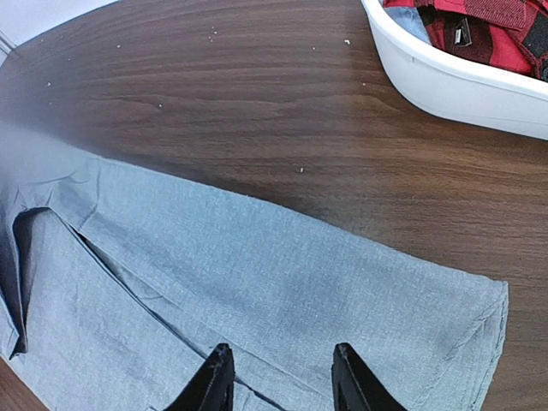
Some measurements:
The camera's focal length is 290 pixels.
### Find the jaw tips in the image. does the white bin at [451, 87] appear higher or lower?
Higher

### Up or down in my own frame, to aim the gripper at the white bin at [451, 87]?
Up

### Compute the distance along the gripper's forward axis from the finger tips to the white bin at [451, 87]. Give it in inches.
Around 3.8 in

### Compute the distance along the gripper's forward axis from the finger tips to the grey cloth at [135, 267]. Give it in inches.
Around 3.6 in

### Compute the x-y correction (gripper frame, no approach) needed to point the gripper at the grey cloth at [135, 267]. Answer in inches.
4.1 in to the left and 1.2 in down

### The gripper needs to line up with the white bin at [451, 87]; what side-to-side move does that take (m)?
0.102 m to the right

